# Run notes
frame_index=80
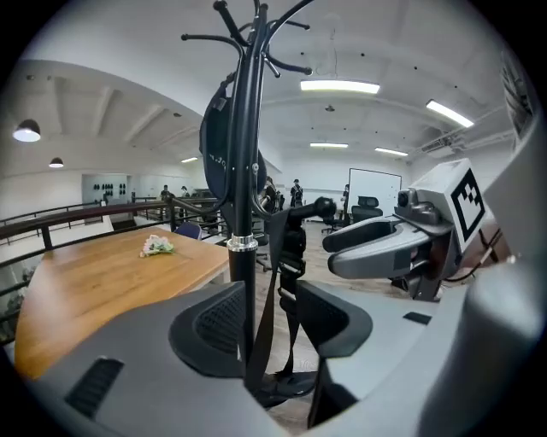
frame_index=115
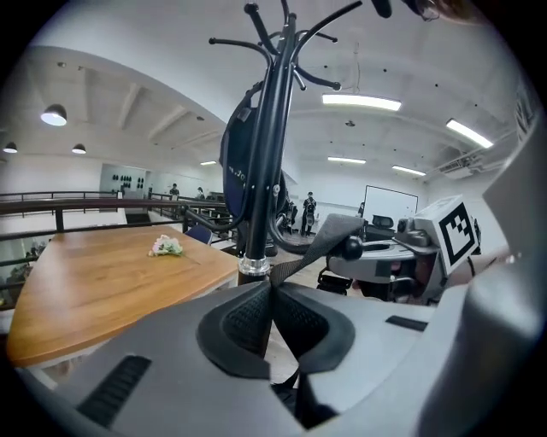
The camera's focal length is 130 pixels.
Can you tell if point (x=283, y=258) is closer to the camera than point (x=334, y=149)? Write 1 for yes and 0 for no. 1
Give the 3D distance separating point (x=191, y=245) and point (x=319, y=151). around 16.5 ft
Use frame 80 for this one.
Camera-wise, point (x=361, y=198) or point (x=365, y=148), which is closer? point (x=361, y=198)
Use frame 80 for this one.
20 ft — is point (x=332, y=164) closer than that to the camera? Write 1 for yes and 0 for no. 1
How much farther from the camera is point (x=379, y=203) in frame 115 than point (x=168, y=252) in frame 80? 4.8 ft
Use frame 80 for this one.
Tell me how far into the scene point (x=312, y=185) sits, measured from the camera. around 16.2 ft
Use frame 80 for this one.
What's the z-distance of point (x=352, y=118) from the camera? around 8.8 ft
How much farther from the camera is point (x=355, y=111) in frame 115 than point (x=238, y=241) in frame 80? 6.1 ft
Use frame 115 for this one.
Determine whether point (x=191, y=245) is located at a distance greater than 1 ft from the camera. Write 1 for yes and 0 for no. 1
